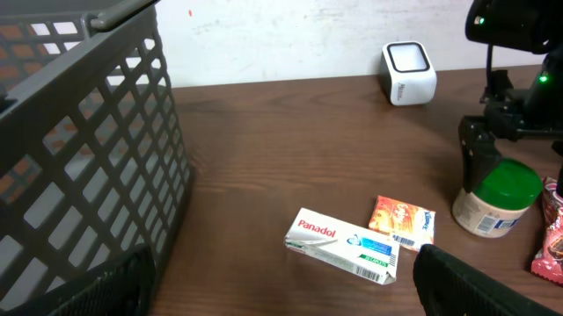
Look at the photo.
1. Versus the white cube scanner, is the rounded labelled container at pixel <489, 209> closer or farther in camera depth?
closer
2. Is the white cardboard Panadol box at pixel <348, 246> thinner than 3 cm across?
no
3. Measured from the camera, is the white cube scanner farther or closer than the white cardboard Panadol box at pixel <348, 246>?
farther
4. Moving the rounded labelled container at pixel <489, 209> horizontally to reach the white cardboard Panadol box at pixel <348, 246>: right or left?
left
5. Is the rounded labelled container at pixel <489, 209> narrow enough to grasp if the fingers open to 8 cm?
yes
